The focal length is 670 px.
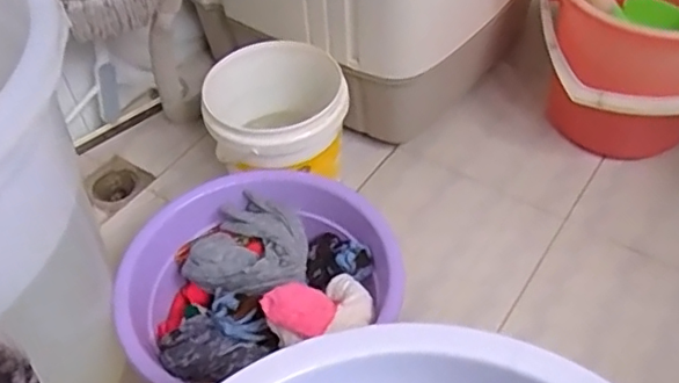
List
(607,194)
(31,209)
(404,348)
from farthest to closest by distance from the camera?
(607,194)
(31,209)
(404,348)

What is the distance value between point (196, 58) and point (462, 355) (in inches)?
38.39

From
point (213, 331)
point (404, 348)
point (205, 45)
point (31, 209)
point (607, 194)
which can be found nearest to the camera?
point (404, 348)

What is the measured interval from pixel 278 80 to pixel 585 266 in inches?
21.11

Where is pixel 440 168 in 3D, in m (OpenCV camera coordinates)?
(0.163, -0.036, 1.080)

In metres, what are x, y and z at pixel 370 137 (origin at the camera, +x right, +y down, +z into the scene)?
(0.051, -0.090, 1.114)

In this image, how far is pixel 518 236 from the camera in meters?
1.00

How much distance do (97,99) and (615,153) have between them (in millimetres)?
859

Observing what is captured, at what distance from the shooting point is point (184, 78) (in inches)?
52.09

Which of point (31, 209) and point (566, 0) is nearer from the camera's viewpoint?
point (31, 209)

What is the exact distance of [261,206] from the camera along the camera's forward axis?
0.91 meters

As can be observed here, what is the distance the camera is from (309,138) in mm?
915

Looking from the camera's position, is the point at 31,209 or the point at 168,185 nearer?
the point at 31,209

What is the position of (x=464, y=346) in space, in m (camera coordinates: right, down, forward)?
(0.093, 0.116, 0.502)

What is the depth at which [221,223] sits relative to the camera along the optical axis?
0.92 metres

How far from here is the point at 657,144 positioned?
3.539ft

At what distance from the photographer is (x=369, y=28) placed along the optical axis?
93.7 centimetres

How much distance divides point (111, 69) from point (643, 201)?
87.9cm

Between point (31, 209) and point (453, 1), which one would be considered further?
point (453, 1)

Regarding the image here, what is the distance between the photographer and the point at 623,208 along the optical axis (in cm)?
102.3

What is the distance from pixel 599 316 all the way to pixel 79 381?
67.5 cm

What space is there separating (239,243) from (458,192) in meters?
0.36

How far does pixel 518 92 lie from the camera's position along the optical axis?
122.8 cm
